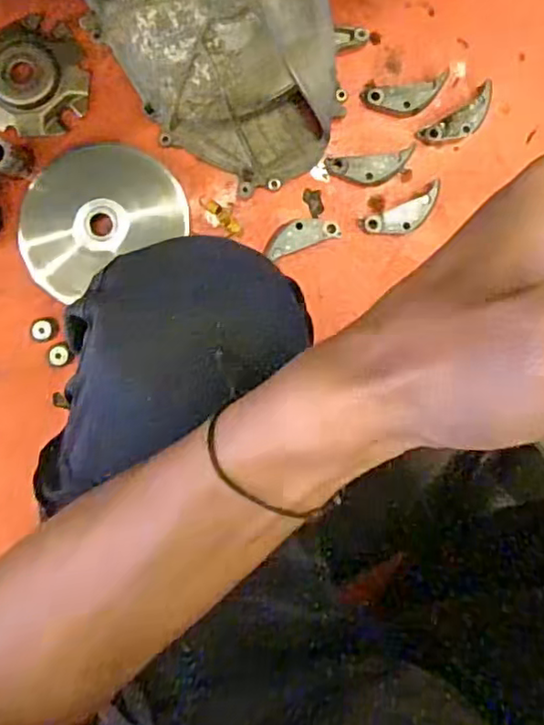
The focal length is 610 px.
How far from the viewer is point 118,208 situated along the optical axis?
564 millimetres

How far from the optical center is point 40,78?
55.1cm

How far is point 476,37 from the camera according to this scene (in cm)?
56.7

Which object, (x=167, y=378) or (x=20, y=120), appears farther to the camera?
(x=20, y=120)

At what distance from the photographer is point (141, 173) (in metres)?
0.579

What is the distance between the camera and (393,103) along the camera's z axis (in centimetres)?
56.2

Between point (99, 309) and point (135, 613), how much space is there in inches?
4.21

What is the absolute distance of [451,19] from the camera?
0.565 metres

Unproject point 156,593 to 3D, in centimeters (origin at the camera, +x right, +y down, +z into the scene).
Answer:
(-3.6, 6.9, 22.2)

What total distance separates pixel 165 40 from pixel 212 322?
35.5 centimetres

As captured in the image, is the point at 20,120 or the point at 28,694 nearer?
the point at 28,694

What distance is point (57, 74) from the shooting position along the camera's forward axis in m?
0.555

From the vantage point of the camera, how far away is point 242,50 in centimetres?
48.3

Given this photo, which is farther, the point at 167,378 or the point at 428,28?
the point at 428,28

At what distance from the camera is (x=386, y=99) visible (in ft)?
1.845

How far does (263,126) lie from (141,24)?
0.148 meters

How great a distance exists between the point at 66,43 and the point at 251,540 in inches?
21.26

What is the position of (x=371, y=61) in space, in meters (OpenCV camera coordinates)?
(0.104, -0.311, 0.572)

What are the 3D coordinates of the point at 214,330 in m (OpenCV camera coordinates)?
(-0.024, -0.016, 0.263)

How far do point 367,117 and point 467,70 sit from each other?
0.391 feet

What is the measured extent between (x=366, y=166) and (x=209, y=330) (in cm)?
38.4
